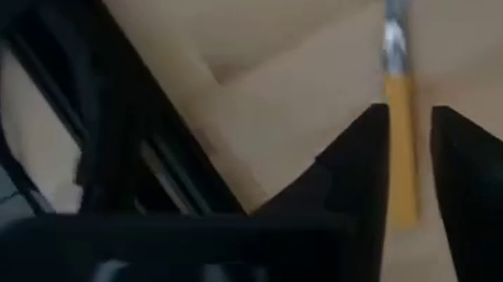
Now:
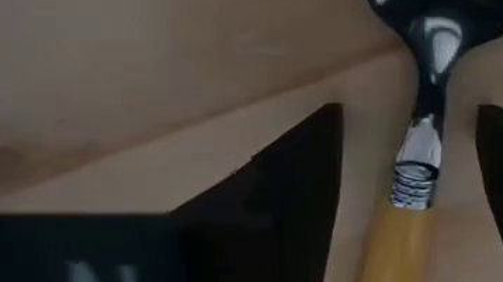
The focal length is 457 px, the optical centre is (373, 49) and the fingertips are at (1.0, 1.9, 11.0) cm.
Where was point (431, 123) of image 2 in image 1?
[396, 30]
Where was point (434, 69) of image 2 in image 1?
[394, 4]
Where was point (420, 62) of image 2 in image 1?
out of view
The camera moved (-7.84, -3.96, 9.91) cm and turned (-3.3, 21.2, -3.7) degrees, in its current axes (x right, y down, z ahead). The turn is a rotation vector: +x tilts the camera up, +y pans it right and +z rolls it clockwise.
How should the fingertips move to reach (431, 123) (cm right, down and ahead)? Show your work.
In image 1: (396, 30)
Lens distortion: small
Without the rotation = (396, 30) rotated by (3.3, -21.2, 3.7) degrees = (224, -3)
Disparity in x = 224 - 431 = -207 px
Pixels from centre = 224 - 373 = -149 px
Depth = (focal length · move right - pixels from centre · move ahead) / disparity = (457 · (-7.84) - (-149) · 9.91) / (-207) = (-3582.88 - (-1476.59)) / (-207) = -2106.29 / (-207) = 10.2 cm
Right of the camera = (x - centre x) · depth / focal length = (431 - 373) · 10.2 / 457 = 1.3 cm
Down from the camera = (y - centre y) · depth / focal length = (123 - 49) · 10.2 / 457 = 1.7 cm
Offset = (right, down, depth) - fingertips = (1.3, 1.7, 10.2) - (1.0, 1.9, 11.0) = (0.3, -0.2, -0.8) cm
Would closing now pinch that exact spot? yes
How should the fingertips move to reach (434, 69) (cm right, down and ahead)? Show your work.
In image 1: (394, 4)
Lens distortion: small
Without the rotation = (394, 4) rotated by (3.3, -21.2, 3.7) degrees = (223, -30)
Disparity in x = 223 - 434 = -211 px
Pixels from centre = 223 - 373 = -150 px
Depth = (focal length · move right - pixels from centre · move ahead) / disparity = (457 · (-7.84) - (-150) · 9.91) / (-211) = (-3582.88 - (-1486.5)) / (-211) = -2096.38 / (-211) = 9.9 cm
Right of the camera = (x - centre x) · depth / focal length = (434 - 373) · 9.9 / 457 = 1.3 cm
Down from the camera = (y - centre y) · depth / focal length = (69 - 49) · 9.9 / 457 = 0.4 cm
Offset = (right, down, depth) - fingertips = (1.3, 0.4, 9.9) - (1.0, 1.9, 11.0) = (0.3, -1.5, -1.1) cm
Would closing now pinch that exact spot? maybe
